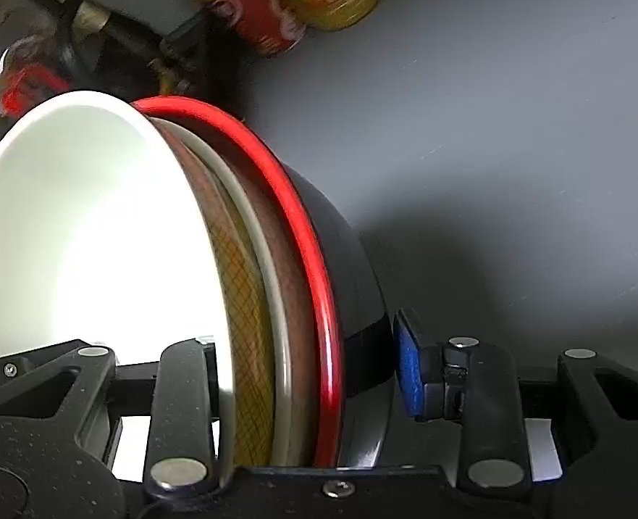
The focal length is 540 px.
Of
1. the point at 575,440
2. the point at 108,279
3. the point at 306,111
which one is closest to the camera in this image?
the point at 575,440

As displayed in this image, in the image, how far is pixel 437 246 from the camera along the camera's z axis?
1.017 ft

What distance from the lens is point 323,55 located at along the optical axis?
42.6 centimetres

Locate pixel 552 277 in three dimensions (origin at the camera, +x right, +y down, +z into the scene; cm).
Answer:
(12.2, 1.2, 26.4)

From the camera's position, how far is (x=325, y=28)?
1.391ft

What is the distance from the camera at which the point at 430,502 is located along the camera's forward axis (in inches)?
2.22

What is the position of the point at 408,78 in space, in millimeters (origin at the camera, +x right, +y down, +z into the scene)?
(64, -128, 365)

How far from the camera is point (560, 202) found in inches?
10.74

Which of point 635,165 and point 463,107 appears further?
point 463,107

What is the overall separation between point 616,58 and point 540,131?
0.070m

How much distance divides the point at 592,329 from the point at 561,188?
8.2 cm

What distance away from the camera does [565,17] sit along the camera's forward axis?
0.303m

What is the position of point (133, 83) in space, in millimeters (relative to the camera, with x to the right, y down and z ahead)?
(-133, -122, 352)

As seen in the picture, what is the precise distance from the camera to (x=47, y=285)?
0.593 feet

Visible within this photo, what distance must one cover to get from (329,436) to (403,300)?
0.209m

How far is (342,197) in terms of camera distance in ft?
1.193

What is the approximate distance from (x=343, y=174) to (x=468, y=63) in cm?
11.6

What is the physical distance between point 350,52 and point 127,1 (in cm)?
21.5

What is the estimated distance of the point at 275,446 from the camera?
102 mm

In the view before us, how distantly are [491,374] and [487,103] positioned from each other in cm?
27.3

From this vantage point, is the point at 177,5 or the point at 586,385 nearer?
the point at 586,385

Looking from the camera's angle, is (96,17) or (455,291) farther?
(96,17)

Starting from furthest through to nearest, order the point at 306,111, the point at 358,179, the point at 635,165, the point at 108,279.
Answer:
the point at 306,111, the point at 358,179, the point at 635,165, the point at 108,279
